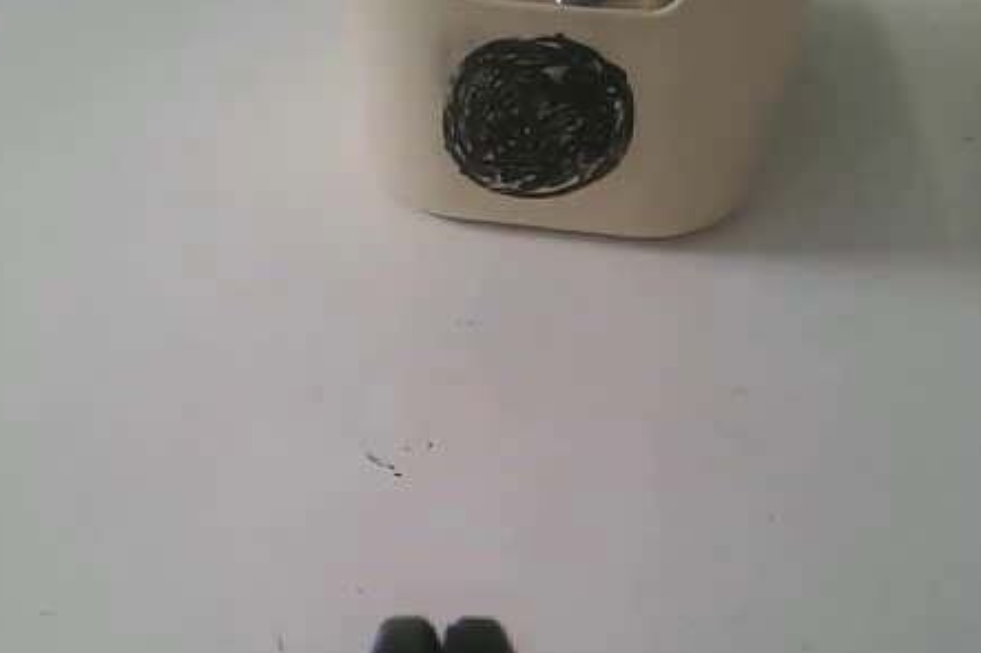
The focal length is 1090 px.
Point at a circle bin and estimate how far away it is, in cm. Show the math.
Pixel: (603, 111)
Edge pixels: (364, 80), (782, 80)
Size in pixels = 782 - 364 = 418 px
Physical size ≈ 14.7 cm
Depth = focal length × physical size / size in pixels = 1090 × 14.7 / 418 = 38.3 cm
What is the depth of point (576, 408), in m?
0.354
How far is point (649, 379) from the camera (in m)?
0.365
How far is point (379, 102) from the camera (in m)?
0.402
